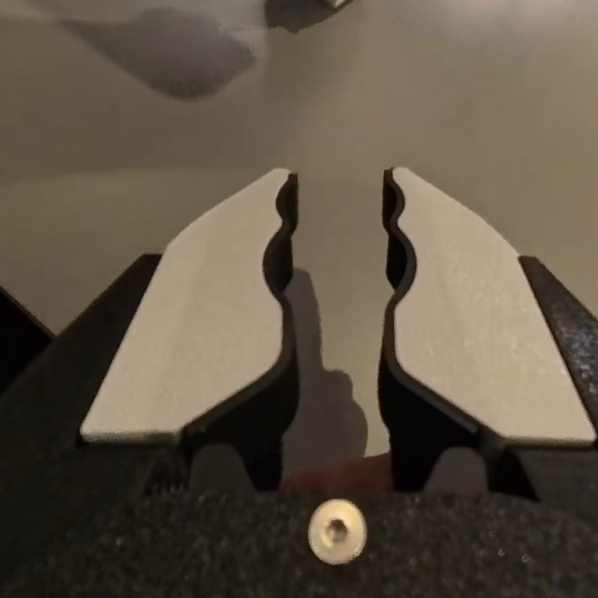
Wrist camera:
Need the closer of point (484,69) and point (474,296) to the camera. point (474,296)
Please report the distance between the lens and point (508,350). (Unit: cm) ~7.4 centimeters
depth from camera for point (47,418)
(Unit: cm) ~7.2 centimeters
Point (154,336): more than 10 centimeters from the lens or not? True or false? false
How much distance separates the camera from point (571,357), in cm? ~7.3 centimeters
